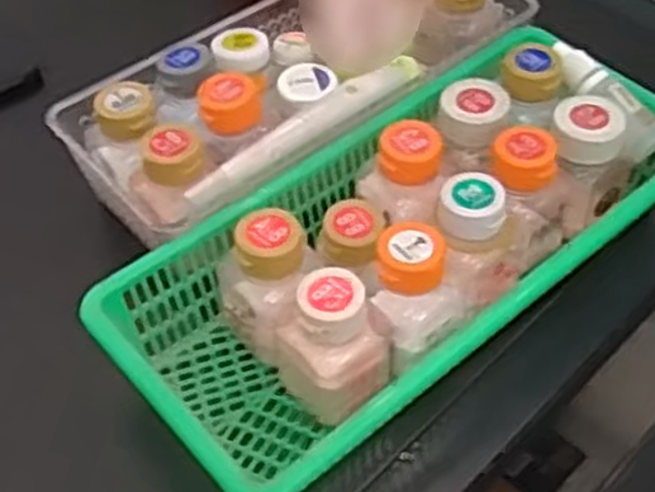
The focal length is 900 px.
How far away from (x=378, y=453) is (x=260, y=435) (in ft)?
0.18

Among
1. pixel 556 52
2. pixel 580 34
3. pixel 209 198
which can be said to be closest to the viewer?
pixel 209 198

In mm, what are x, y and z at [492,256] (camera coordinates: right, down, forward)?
(76, 5, 414)

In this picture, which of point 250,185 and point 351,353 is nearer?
point 351,353

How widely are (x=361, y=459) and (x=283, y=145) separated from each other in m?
0.16

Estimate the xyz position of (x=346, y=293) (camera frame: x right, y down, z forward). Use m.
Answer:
(0.008, 0.020, 0.374)

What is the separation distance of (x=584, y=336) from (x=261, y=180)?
17.6cm

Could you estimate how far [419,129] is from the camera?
43.2 centimetres

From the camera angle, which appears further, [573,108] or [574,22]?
[574,22]

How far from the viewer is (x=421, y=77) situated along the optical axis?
47.9 centimetres

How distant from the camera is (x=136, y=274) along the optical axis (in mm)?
403

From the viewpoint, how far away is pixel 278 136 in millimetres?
445

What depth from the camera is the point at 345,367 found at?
0.38m

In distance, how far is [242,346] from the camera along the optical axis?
0.44 metres

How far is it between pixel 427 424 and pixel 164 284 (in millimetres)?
137

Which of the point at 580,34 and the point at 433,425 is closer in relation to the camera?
the point at 433,425

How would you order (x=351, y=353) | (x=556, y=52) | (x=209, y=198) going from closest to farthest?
(x=351, y=353) → (x=209, y=198) → (x=556, y=52)

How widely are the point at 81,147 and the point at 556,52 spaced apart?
0.26m

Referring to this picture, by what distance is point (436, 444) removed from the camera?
1.324 ft

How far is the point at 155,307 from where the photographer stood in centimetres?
41.7

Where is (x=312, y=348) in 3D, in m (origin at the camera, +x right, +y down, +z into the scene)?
(-0.006, 0.043, 0.378)

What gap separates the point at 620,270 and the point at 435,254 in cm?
13.1

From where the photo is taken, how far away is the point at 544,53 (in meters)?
0.46
